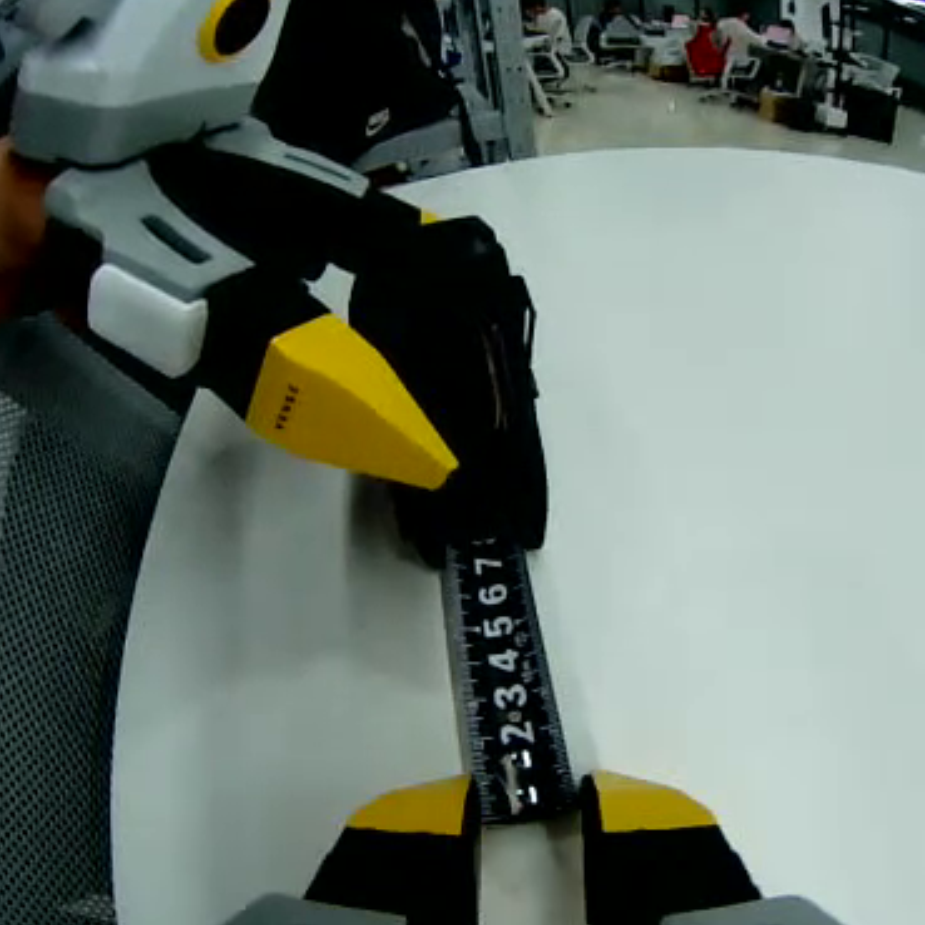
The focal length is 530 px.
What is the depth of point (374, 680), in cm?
14.8
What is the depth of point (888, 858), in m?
0.100
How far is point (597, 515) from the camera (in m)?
0.173
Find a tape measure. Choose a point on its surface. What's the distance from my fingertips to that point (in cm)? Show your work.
Where the fingertips would meet: at (549, 771), depth ≈ 12.5 cm
Tape measure: at (522, 773), depth ≈ 11.4 cm
Forward = object depth − fingertip depth = 11.4 − 12.5 = -1.1 cm
Right of the fingertips ≈ -0.7 cm
Down from the fingertips ≈ -0.5 cm
Straight-line distance = √(forward² + right² + down²) = √((-1.1)² + (-0.7)² + (-0.5)²) = 1.4 cm
